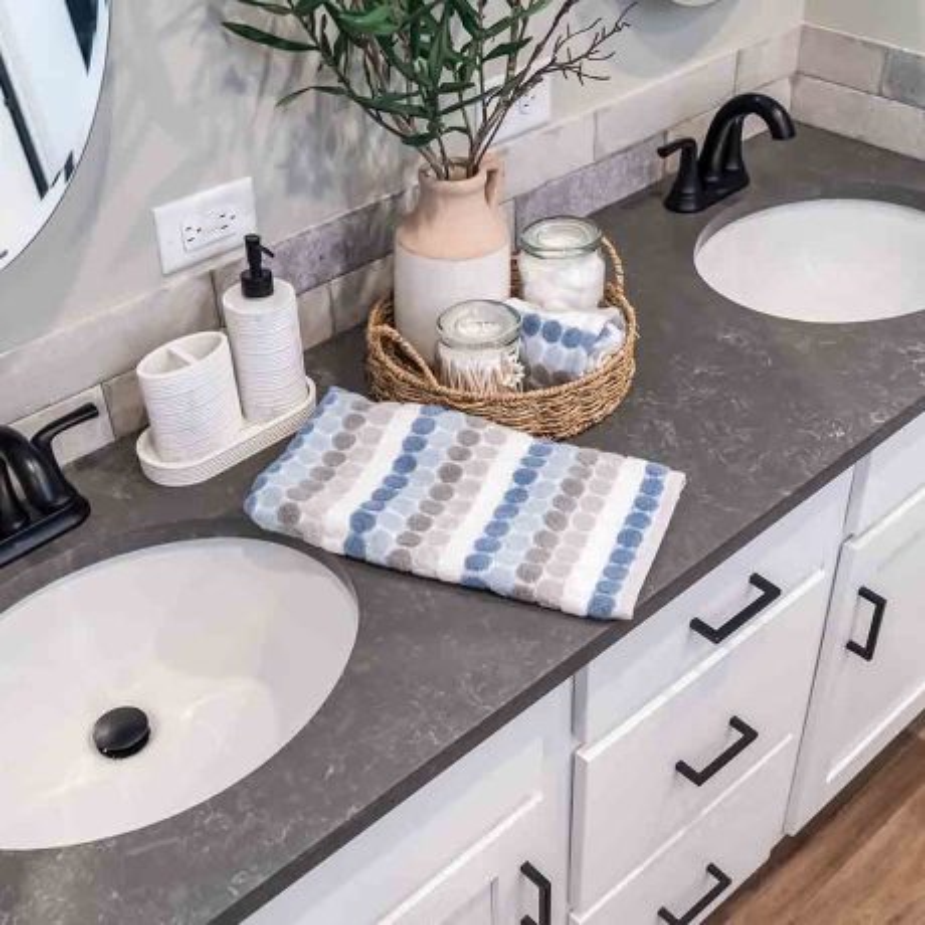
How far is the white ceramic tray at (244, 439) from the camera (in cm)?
128.8
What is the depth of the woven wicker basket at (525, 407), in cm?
128.8
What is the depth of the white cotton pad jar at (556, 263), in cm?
136.0
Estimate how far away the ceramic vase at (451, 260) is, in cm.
131.5
